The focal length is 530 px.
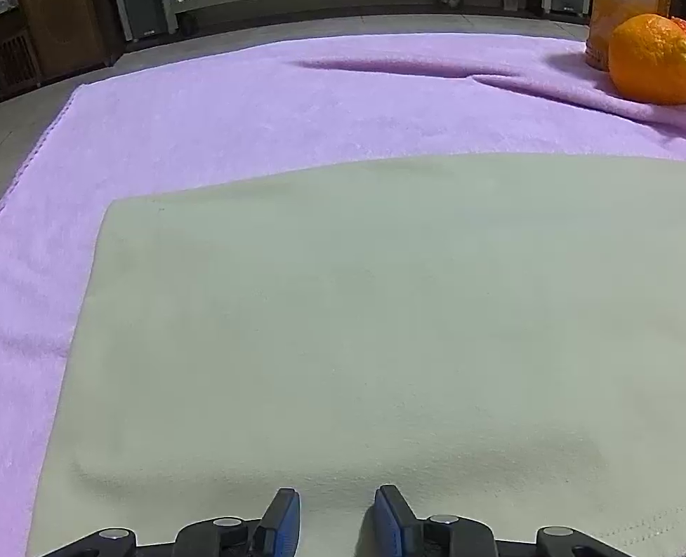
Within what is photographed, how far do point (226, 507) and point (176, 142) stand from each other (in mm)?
315

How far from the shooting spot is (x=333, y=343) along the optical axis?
20.6 centimetres

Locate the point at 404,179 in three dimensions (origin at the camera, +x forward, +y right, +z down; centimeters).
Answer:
(30.6, 3.6, -5.9)

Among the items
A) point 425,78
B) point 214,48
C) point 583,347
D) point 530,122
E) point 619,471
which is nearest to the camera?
point 619,471

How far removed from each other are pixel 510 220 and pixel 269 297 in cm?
13.4

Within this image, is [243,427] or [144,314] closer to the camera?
[243,427]

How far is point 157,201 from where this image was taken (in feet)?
0.973

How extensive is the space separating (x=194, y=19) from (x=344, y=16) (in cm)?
66.9

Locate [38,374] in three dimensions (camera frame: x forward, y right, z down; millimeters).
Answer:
(221, -148, 41)

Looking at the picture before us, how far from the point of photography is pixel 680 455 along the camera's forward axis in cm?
15.9

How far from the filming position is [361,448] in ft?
0.552

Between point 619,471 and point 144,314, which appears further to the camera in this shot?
point 144,314

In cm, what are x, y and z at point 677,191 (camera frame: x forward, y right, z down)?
(29.7, 22.2, -6.8)

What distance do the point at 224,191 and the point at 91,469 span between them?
0.181 m

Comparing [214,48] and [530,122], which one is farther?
[214,48]

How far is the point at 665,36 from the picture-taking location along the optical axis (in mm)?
364

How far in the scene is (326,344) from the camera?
0.676ft

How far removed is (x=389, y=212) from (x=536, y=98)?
24.3 cm

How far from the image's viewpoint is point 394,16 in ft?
6.872

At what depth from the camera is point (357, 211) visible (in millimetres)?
278

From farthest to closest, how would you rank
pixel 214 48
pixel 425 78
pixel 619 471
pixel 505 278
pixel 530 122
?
pixel 214 48, pixel 425 78, pixel 530 122, pixel 505 278, pixel 619 471

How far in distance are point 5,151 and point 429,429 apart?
183.9cm

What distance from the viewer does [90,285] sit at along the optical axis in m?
0.243
